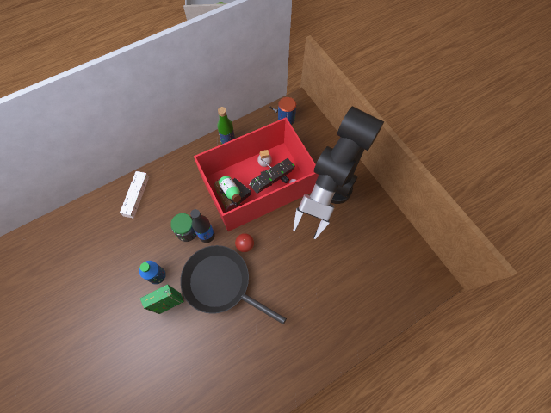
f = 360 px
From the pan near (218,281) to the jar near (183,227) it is 0.23m.
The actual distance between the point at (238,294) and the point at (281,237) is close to 0.27m.
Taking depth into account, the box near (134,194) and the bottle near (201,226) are 0.36m apart.
